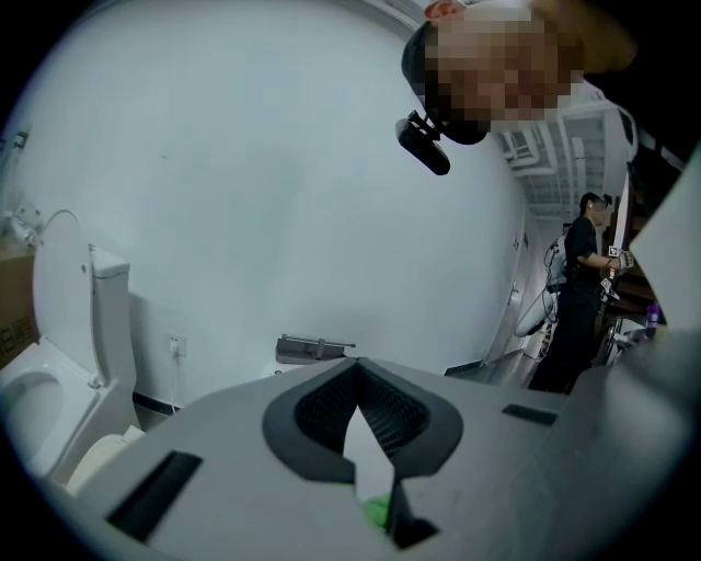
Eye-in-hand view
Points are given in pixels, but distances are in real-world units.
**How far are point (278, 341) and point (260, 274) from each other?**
254 millimetres

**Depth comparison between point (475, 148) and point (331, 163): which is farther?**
point (475, 148)

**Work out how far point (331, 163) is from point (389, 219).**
310 millimetres

